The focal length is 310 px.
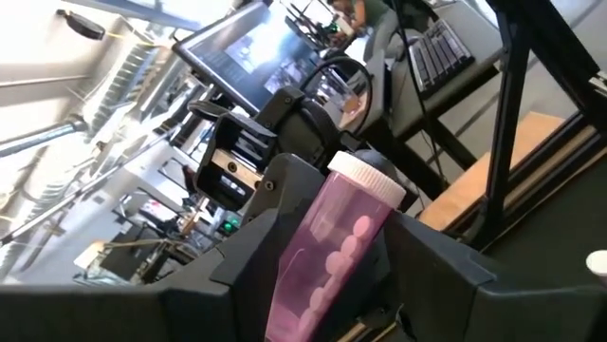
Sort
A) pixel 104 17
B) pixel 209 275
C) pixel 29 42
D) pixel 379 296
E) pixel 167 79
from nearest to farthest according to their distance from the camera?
1. pixel 209 275
2. pixel 379 296
3. pixel 29 42
4. pixel 104 17
5. pixel 167 79

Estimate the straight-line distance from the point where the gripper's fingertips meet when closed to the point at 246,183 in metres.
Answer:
0.100

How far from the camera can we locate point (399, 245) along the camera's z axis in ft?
0.303

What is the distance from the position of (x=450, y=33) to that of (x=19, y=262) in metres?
5.686

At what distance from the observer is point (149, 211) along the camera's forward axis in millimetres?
4639

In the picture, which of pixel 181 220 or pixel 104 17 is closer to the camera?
pixel 104 17

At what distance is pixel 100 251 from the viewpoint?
426.8 centimetres

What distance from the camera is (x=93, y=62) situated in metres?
3.895

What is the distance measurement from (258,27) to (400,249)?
4.121ft

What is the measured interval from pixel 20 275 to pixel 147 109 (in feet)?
9.310

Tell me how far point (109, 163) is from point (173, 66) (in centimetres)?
176.1

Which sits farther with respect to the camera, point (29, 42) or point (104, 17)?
point (104, 17)

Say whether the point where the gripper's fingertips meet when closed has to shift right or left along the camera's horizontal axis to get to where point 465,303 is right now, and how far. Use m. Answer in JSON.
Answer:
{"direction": "right", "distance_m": 0.022}

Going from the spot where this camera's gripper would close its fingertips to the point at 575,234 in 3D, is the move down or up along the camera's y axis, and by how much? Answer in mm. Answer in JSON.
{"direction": "down", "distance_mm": 61}

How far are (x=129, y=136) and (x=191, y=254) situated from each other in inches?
79.76

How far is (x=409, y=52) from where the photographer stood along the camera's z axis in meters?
1.111

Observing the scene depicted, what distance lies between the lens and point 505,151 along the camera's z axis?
44.5cm

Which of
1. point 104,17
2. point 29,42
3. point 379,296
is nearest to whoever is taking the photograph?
point 379,296

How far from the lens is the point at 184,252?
14.756ft

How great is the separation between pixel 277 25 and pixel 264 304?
4.624 feet

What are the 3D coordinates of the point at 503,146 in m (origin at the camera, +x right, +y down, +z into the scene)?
(0.287, -0.040, 0.443)

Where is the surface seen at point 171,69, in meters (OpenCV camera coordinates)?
(-2.000, -1.544, 4.531)

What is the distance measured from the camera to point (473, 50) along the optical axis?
0.797 meters

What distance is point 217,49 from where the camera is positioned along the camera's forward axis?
3.055ft

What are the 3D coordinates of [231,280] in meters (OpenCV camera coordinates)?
(-0.015, 0.021, 0.060)

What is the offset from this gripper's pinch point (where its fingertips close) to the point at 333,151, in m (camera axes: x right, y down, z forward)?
(0.013, -0.038, 0.148)

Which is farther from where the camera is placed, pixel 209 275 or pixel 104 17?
pixel 104 17
